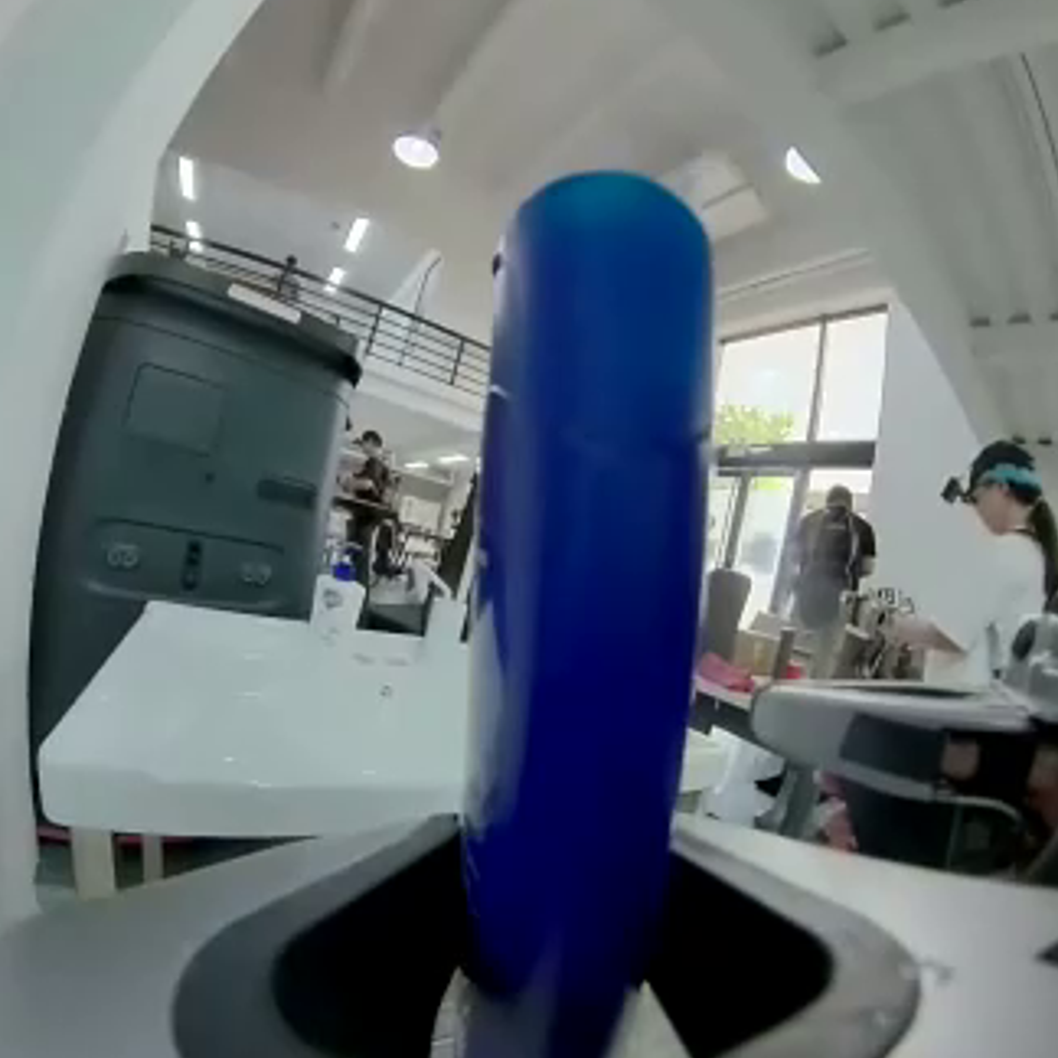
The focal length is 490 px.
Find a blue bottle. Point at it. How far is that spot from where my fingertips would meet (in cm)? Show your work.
Where the fingertips would meet: at (579, 800), depth ≈ 11.0 cm
Blue bottle: at (599, 396), depth ≈ 5.9 cm
Ahead = object depth - fingertip depth = 5.9 - 11.0 = -5.1 cm
Right of the fingertips ≈ -0.1 cm
Down from the fingertips ≈ -7.6 cm
Straight-line distance = √(ahead² + right² + down²) = √((-5.1)² + (-0.1)² + (-7.6)²) = 9.2 cm
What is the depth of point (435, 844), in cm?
8.4
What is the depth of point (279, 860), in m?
0.070
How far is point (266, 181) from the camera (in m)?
4.145
